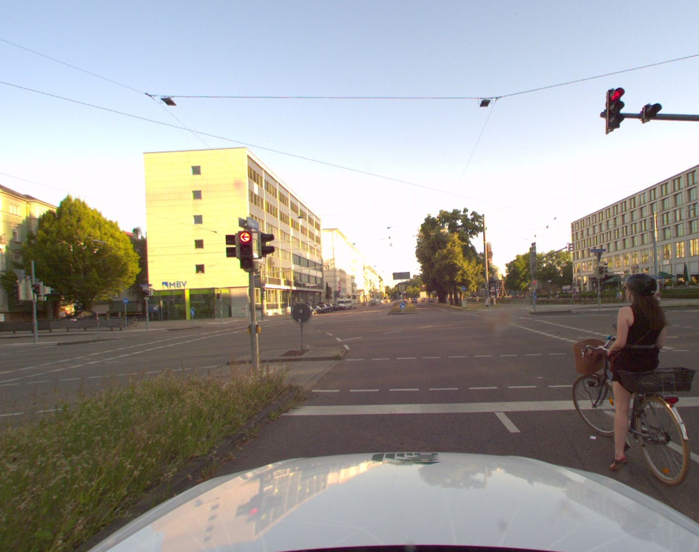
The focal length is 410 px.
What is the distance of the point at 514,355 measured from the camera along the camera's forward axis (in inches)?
413

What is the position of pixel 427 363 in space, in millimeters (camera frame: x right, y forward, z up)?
(1954, 9632, -2132)

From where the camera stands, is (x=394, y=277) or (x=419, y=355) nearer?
(x=419, y=355)

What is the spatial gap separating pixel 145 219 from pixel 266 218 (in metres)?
15.8

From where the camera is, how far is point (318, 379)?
26.9ft

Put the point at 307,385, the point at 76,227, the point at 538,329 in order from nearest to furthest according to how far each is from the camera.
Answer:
the point at 307,385 < the point at 538,329 < the point at 76,227

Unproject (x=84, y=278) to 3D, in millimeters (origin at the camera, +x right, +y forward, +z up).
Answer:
(-29822, 50924, -509)

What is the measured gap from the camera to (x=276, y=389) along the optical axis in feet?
20.4

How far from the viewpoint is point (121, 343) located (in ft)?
70.8

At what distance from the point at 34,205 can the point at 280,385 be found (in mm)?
65617

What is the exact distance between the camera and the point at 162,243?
58.8 metres

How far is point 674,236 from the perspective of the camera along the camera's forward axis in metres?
72.6

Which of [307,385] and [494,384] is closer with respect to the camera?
[494,384]

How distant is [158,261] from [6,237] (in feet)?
52.5

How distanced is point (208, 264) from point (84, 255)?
13.2m

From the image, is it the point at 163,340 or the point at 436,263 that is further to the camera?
the point at 436,263

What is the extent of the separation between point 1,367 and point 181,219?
4534 centimetres

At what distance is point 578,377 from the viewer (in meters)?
4.32

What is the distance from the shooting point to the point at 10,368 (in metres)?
15.1

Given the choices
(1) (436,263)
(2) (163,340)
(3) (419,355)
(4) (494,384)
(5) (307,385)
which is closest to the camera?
(4) (494,384)

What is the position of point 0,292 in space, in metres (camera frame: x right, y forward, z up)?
(-39.35, 52.01, -2.09)

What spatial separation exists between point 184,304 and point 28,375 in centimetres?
4128

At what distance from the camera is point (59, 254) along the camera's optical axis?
48.9 meters
